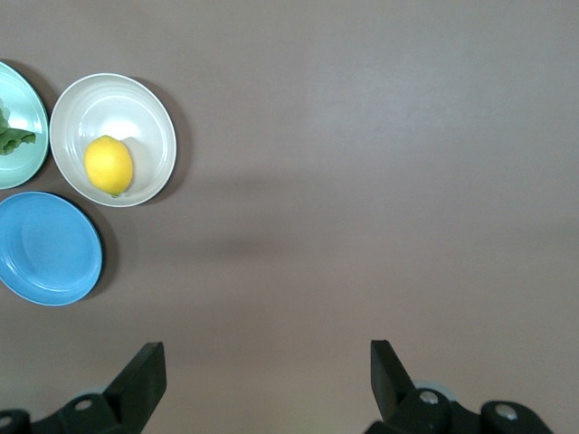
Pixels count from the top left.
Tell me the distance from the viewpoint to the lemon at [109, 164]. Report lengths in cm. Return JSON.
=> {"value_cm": 48.8}
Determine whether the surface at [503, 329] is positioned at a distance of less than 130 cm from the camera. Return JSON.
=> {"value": true}
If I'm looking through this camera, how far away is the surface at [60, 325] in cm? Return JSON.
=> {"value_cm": 60.9}
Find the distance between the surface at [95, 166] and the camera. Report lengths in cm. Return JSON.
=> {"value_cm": 48.5}
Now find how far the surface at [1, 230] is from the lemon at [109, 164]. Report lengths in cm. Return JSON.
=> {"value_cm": 24.8}
